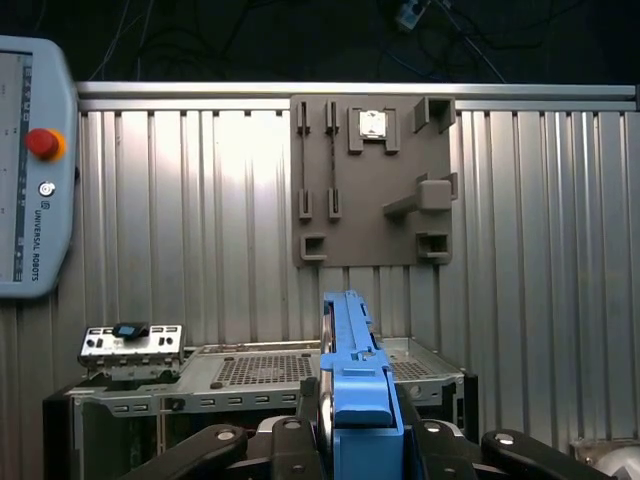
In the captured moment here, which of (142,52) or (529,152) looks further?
(142,52)

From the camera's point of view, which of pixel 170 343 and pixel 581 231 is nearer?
pixel 170 343

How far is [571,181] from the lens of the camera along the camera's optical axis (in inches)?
21.13

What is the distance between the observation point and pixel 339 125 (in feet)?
1.608

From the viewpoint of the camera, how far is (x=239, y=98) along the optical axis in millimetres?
501

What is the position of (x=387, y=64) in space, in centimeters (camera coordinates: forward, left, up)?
(134.7, -23.1, 61.7)

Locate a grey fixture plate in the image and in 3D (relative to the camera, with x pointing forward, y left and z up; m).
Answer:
(370,181), at (0.504, -0.064, 0.081)

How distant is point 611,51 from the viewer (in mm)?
1406

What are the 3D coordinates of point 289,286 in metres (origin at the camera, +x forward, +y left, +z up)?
(0.501, 0.039, -0.053)

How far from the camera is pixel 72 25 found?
1.269 meters

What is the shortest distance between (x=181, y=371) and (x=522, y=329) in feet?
1.408

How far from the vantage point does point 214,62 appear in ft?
4.266

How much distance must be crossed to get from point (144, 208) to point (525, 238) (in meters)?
0.497

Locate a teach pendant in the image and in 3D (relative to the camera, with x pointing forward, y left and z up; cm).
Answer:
[30, 170], at (44.4, 32.8, 8.4)

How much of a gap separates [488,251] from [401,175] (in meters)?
0.155

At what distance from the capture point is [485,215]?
20.70 inches

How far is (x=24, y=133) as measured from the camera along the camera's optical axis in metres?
0.446

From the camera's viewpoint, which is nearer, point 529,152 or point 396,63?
point 529,152

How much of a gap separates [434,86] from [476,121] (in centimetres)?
7.4
